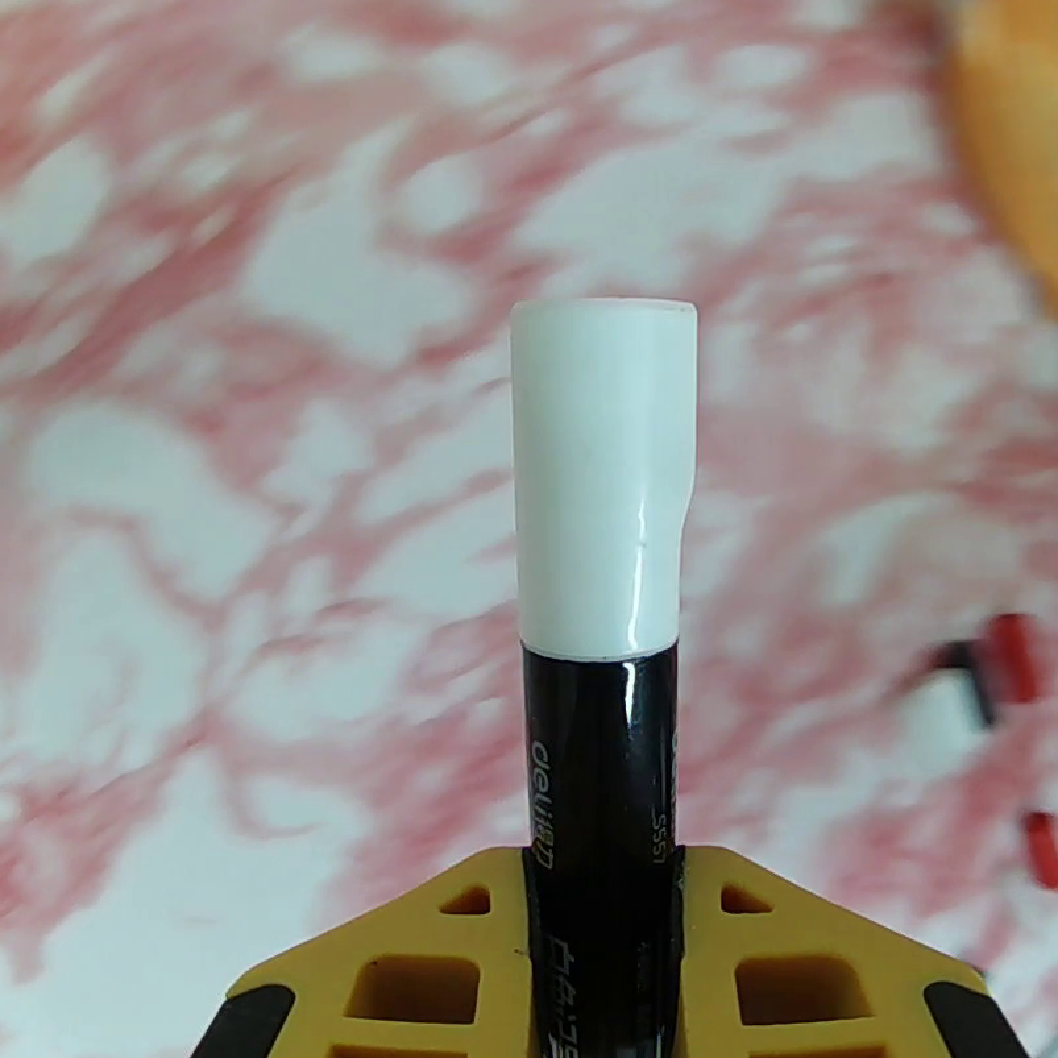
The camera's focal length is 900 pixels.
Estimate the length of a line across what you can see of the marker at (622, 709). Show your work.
Real size ≈ 1.4 cm
Endpoints: (526, 709), (675, 709)
Size in the image = 675 − 526 = 149 px
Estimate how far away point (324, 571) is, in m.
0.28
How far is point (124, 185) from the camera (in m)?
0.28
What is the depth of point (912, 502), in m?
0.36
